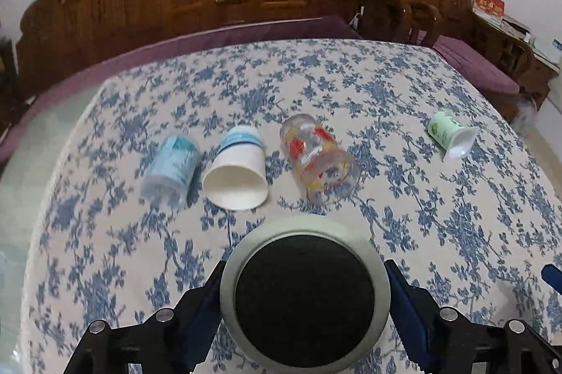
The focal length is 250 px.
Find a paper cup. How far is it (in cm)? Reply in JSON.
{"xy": [235, 179], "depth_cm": 25.9}
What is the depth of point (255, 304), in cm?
9.7
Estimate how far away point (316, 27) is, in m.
0.936
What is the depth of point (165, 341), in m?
0.063
